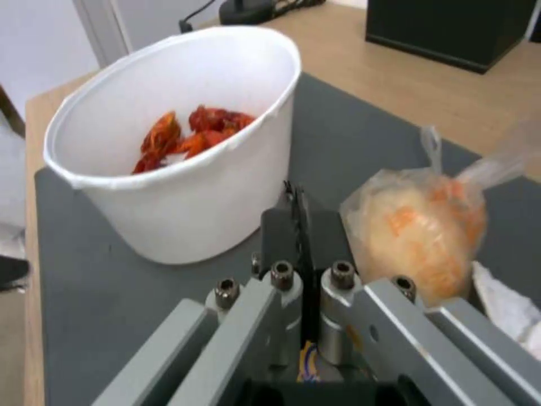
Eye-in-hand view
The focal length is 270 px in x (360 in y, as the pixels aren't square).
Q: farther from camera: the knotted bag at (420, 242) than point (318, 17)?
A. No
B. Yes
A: A
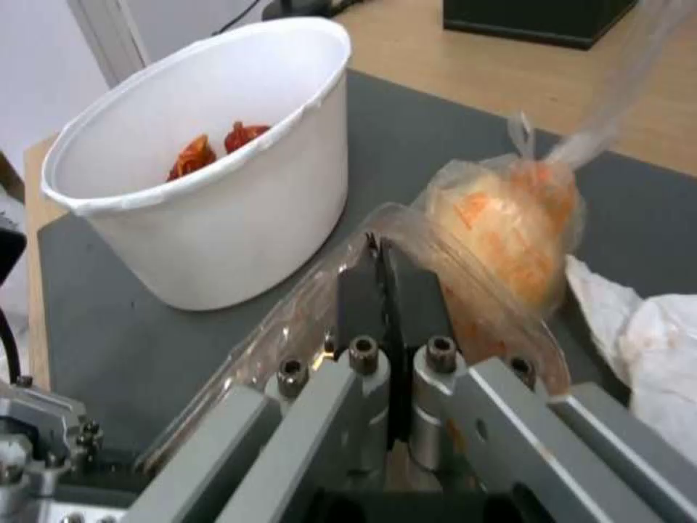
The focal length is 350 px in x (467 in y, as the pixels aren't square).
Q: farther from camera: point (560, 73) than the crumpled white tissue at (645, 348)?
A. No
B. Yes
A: B
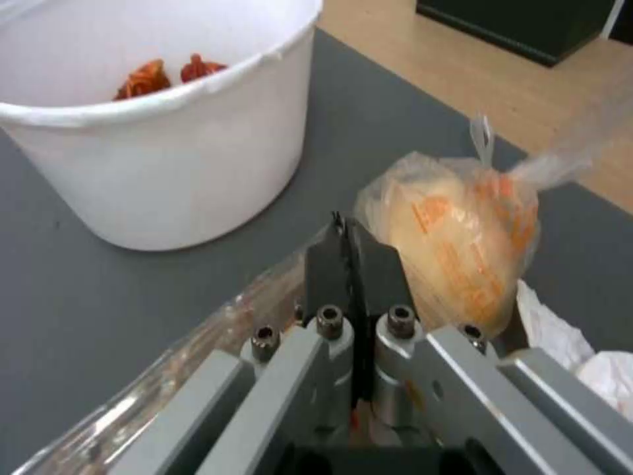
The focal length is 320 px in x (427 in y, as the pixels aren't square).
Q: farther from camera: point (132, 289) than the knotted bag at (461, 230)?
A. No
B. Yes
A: B
